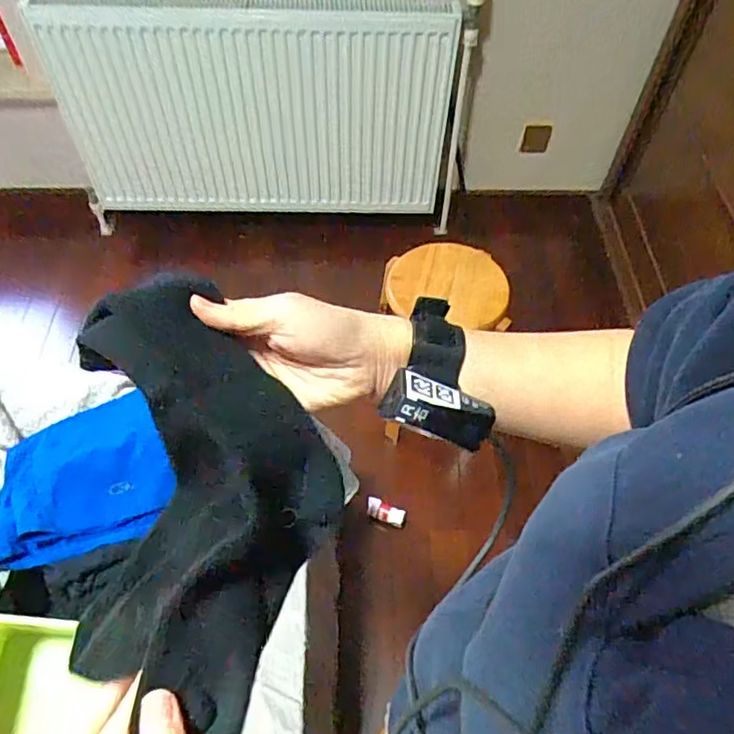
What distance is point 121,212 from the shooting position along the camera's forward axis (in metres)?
1.771

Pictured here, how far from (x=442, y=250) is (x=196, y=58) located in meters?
0.720

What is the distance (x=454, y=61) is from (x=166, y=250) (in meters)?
1.033

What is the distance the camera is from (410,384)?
0.354 metres

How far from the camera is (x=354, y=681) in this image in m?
1.209

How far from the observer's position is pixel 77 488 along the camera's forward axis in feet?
2.417

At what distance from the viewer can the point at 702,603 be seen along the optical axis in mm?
187

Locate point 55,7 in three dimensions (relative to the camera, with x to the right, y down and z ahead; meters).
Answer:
(-0.652, -0.748, 1.290)

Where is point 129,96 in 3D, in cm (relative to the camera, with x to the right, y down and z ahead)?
(-58.0, -65.6, 148.9)

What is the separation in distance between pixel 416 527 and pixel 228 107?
1.154m

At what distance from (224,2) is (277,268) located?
0.815 metres

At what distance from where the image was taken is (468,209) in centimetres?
196.2

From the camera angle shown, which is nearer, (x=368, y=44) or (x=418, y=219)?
(x=368, y=44)

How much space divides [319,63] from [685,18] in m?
0.988

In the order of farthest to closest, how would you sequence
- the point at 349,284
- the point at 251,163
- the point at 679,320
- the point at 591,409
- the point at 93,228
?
1. the point at 349,284
2. the point at 93,228
3. the point at 251,163
4. the point at 591,409
5. the point at 679,320

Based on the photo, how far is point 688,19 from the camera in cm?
164.7

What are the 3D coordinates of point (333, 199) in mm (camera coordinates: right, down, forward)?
(-100, -493, 1792)

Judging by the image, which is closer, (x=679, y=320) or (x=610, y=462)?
(x=610, y=462)

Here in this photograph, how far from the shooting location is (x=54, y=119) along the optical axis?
1.519m

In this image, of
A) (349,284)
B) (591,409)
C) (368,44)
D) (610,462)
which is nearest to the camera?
(610,462)

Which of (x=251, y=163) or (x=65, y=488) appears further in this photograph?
(x=251, y=163)

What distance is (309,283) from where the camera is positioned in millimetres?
2098

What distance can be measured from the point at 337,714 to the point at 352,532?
1.284ft
